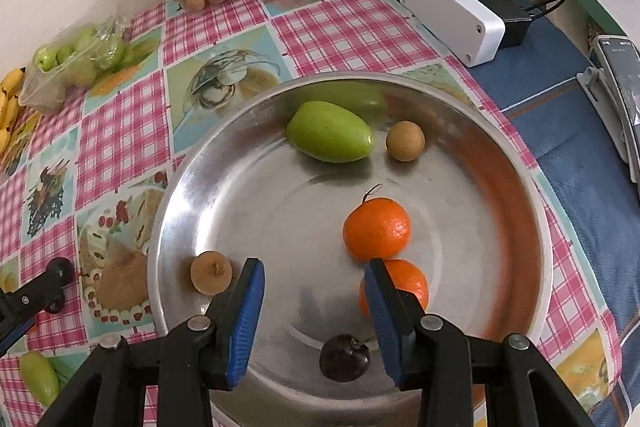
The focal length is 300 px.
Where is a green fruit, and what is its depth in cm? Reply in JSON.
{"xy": [322, 129], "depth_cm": 17.6}
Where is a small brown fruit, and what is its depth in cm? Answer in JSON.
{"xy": [210, 267], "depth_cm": 16.2}
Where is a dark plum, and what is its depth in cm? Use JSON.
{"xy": [344, 358], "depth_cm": 13.3}
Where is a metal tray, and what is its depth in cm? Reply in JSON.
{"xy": [243, 196], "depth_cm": 19.7}
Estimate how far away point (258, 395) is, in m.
0.137
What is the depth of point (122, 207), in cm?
21.3
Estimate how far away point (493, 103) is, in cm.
20.1
